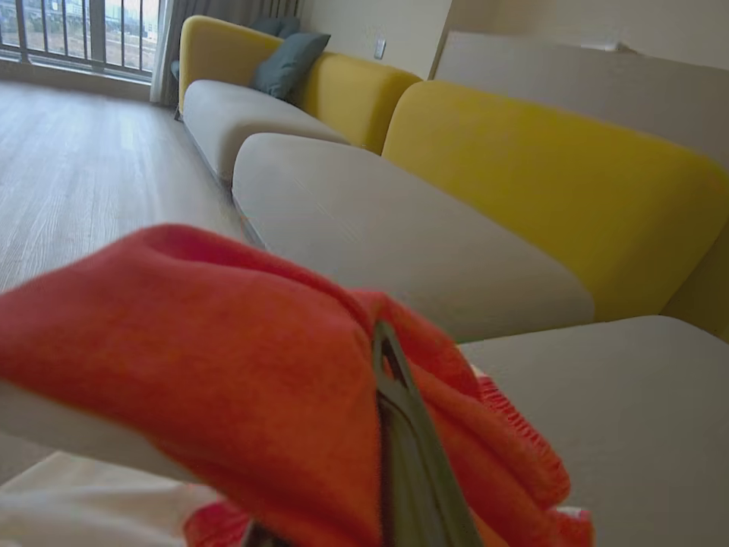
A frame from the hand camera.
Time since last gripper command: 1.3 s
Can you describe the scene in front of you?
I see a room with a wood-look floor and a long sofa in yellow and light grey, with a dark cushion at its far end. Close to me, a red-orange piece of fabric is held in my gripper. In the background there is a curtain and a large window with railings.
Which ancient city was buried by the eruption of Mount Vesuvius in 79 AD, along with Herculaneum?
Pompeii
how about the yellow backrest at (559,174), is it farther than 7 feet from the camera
no
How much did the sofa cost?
I can't tell its price from a photo.
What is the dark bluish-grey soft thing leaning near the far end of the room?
A cushion
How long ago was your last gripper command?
1.3 seconds ago
